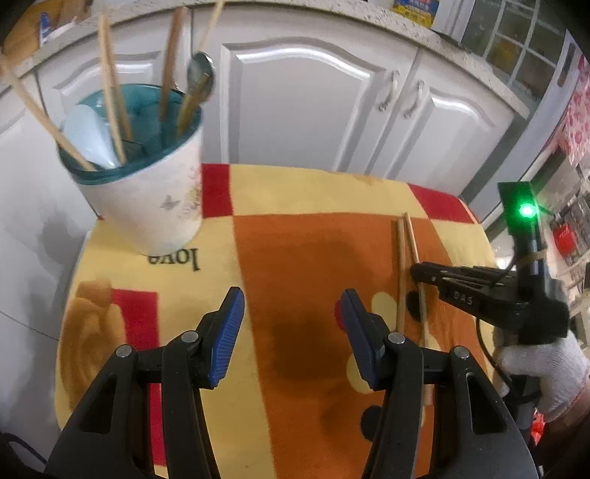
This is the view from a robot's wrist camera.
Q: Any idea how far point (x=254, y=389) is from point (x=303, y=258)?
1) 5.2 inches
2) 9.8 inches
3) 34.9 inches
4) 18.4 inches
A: 1) 5.2 inches
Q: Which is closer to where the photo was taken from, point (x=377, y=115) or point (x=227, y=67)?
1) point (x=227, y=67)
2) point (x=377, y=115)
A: 1) point (x=227, y=67)
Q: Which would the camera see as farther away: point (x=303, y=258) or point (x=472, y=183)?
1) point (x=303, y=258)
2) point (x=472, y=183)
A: 2) point (x=472, y=183)
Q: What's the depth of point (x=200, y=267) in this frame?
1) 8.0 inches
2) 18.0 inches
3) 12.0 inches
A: 1) 8.0 inches
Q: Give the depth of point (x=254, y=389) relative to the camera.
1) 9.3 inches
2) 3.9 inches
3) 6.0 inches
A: 3) 6.0 inches
